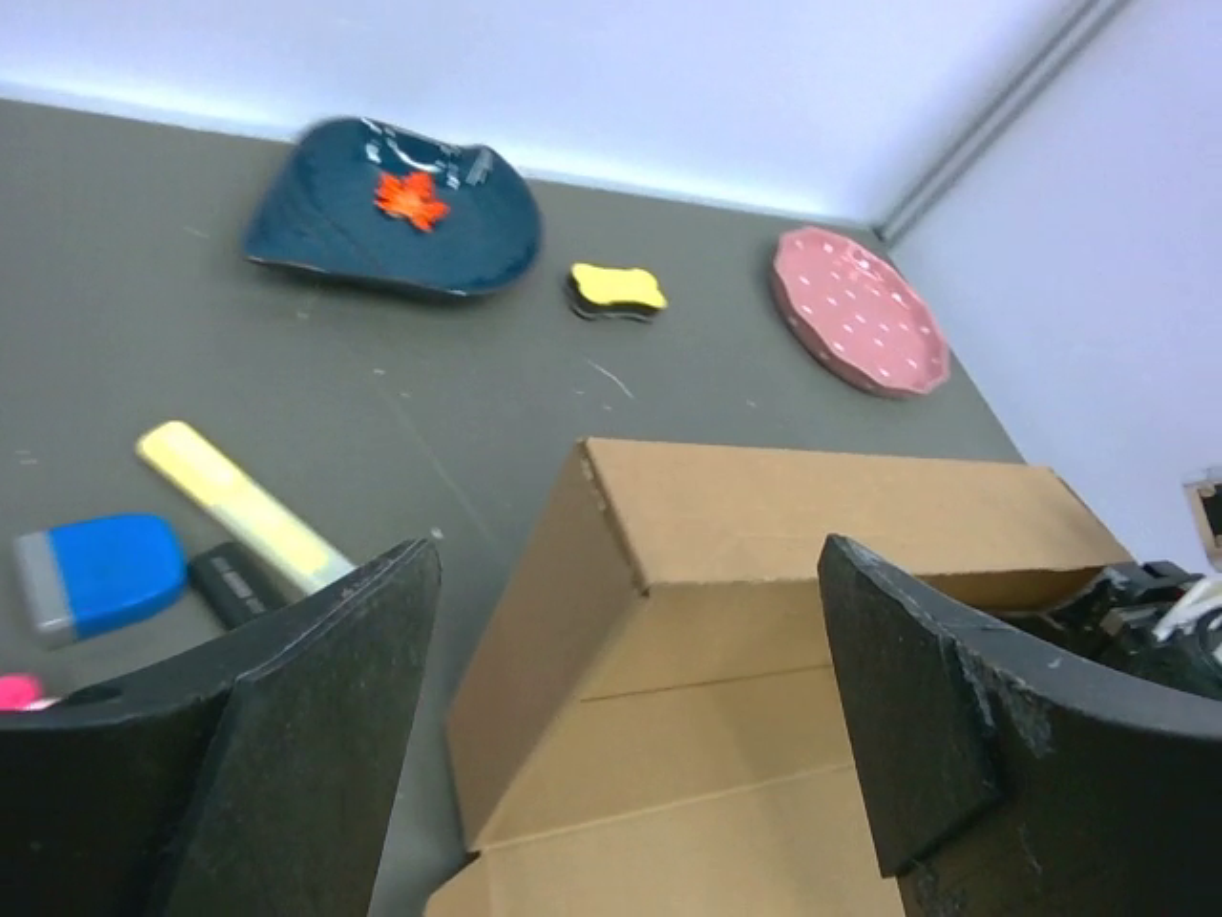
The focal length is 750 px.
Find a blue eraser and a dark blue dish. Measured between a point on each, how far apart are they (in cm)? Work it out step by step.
Blue eraser: at (104, 574), depth ≈ 29.4 cm
Dark blue dish: at (319, 220), depth ≈ 45.2 cm
Difference in the image plane ≈ 19.2 cm
Depth difference = 45.2 − 29.4 = 15.8 cm
Total distance = √(difference in the image plane² + depth difference²) = √(19.2² + 15.8²) = 24.9 cm
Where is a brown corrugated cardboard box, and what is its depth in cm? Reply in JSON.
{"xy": [652, 753], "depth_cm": 35.0}
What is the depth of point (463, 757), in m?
0.319
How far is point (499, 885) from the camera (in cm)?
31.4
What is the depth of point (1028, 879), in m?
0.073
